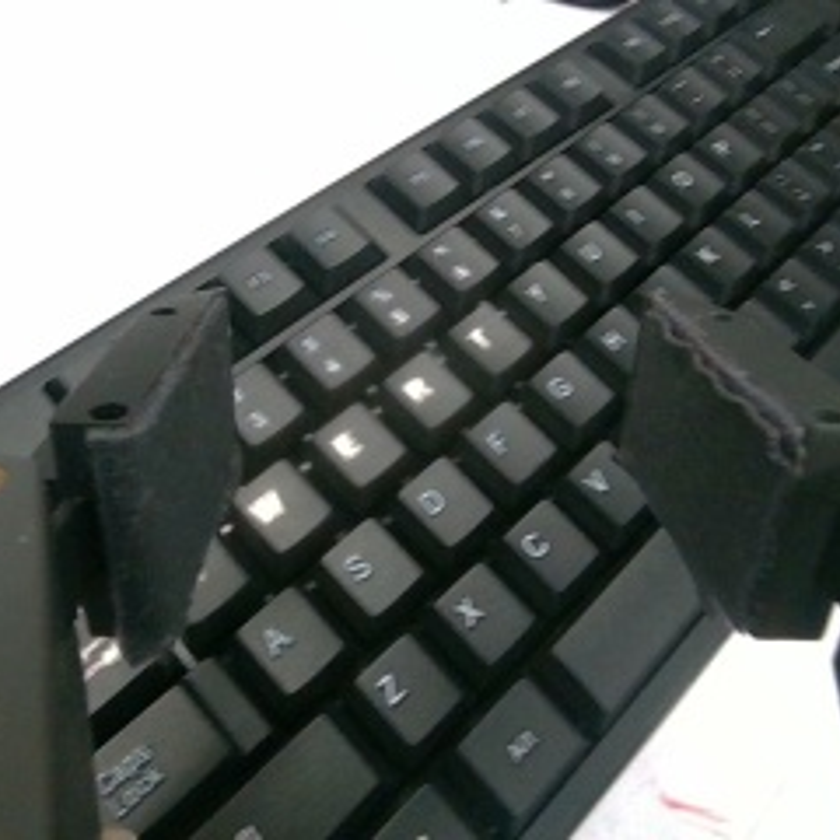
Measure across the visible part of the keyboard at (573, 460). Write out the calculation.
Real size: about 13.3 cm
Opposite edges: (384, 154), (702, 669)
Apparent size = sqrt((702 - 384)^2 + (669 - 154)^2) = 605 px
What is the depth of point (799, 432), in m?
0.076
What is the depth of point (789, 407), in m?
0.079
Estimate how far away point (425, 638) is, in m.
0.133
